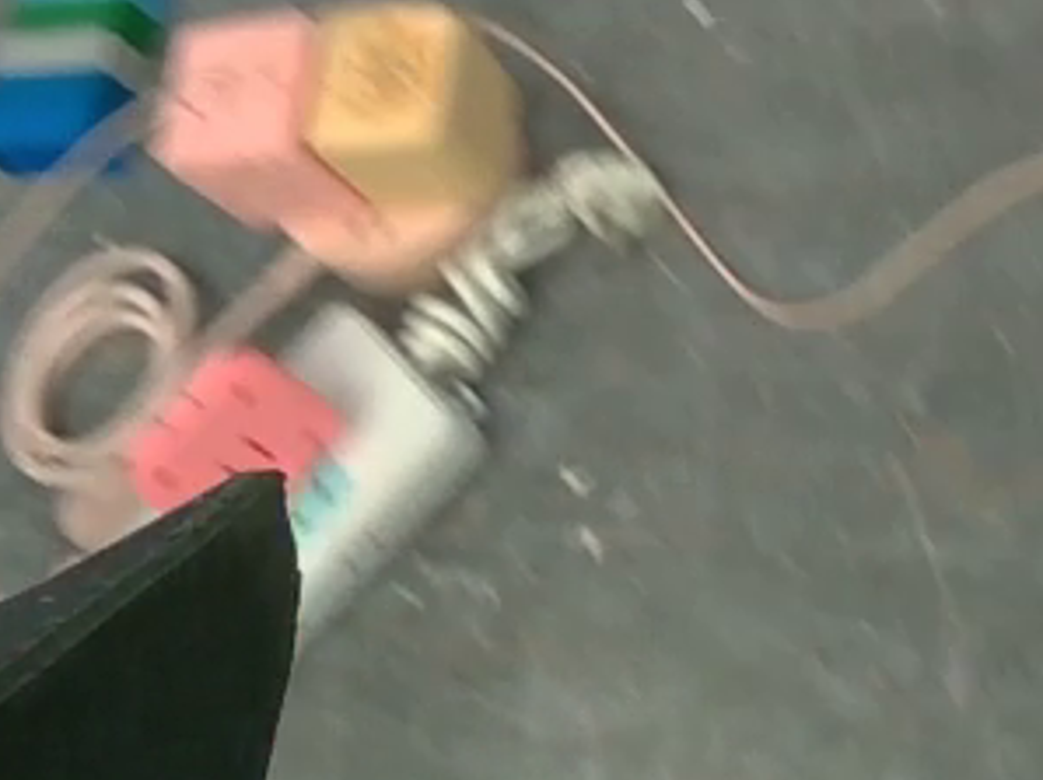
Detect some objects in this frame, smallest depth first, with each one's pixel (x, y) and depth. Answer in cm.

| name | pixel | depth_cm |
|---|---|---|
| pink block | [239, 410] | 53.0 |
| pink block | [232, 103] | 56.6 |
| orange wooden block | [372, 246] | 59.8 |

